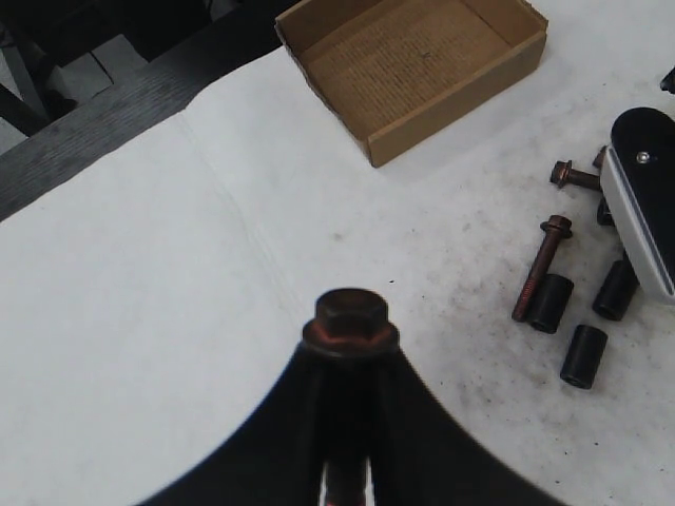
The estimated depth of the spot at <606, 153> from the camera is 22.2 cm.
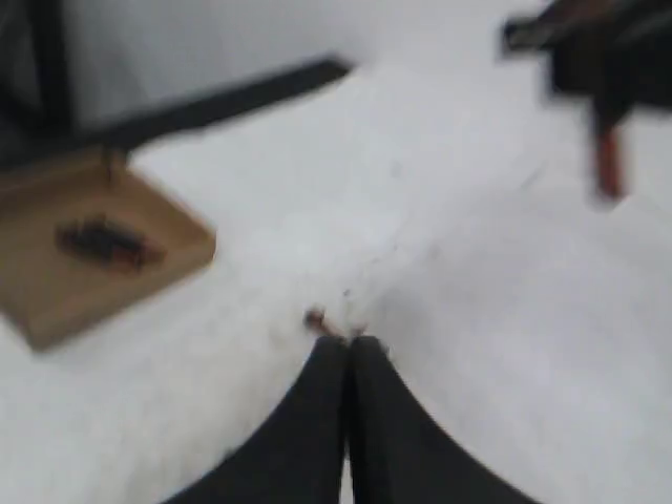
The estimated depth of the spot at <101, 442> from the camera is 34.6 cm.
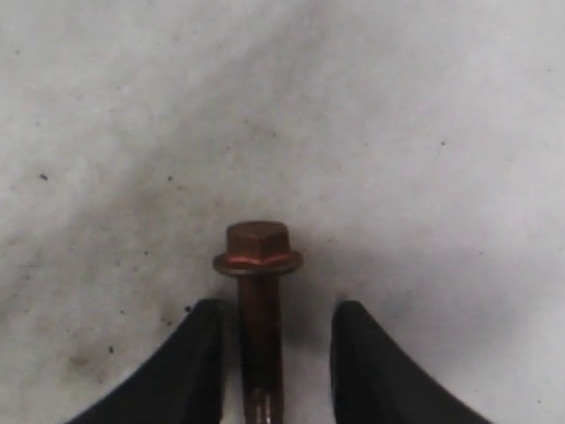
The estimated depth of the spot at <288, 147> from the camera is 12.1 cm.
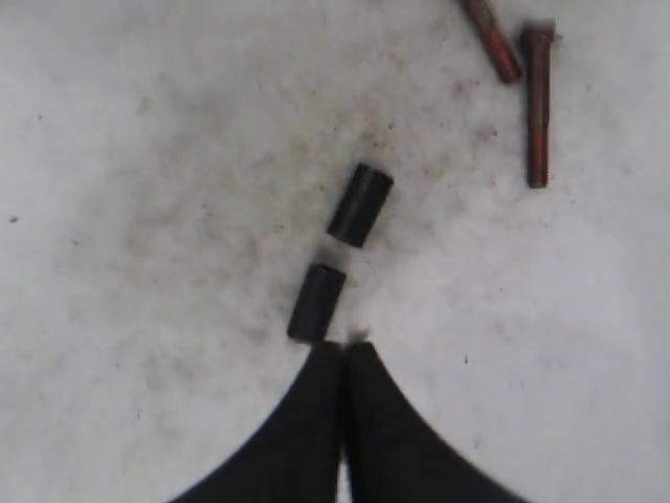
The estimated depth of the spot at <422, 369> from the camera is 24.9 cm.
